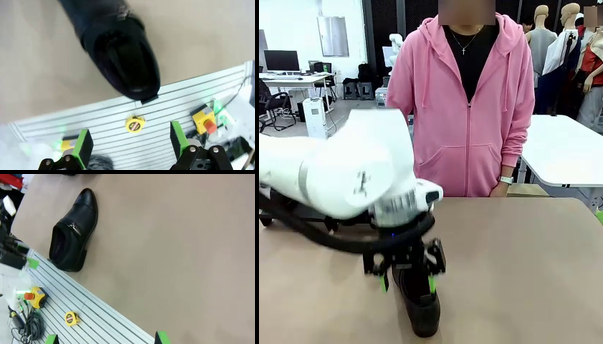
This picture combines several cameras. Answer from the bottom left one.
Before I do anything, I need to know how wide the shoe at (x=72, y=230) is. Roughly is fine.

4 in

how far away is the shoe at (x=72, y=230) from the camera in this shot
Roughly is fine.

18 in

